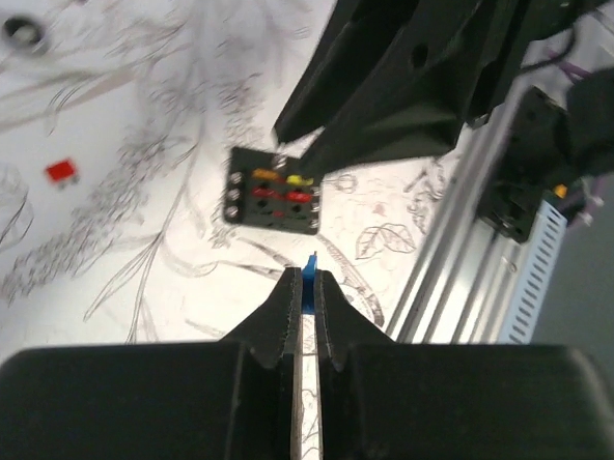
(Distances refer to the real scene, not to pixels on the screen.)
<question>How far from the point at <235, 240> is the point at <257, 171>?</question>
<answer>6.2 centimeters</answer>
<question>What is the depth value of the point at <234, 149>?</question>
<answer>36.2 centimeters</answer>
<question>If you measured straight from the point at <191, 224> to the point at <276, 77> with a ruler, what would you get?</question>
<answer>16.6 centimeters</answer>
